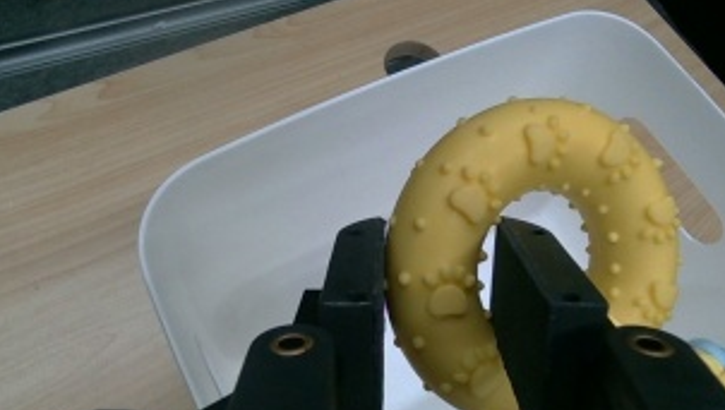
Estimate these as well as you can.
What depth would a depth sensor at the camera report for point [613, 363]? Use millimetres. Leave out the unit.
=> 67
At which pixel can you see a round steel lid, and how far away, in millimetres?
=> round steel lid not found
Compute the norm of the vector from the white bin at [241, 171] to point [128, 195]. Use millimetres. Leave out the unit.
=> 163
